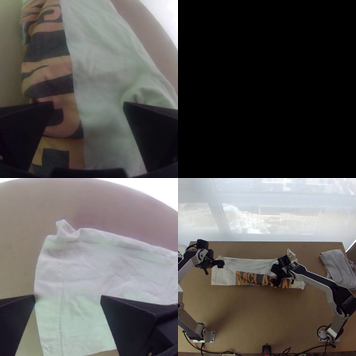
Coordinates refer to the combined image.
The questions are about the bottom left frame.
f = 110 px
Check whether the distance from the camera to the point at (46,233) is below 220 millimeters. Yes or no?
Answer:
yes
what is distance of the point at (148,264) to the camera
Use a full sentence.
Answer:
Seen from the camera, the point at (148,264) lies at a depth of 195 millimeters.
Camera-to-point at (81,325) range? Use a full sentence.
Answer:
Relative to the camera, the point at (81,325) sits at a depth of 160 millimeters.
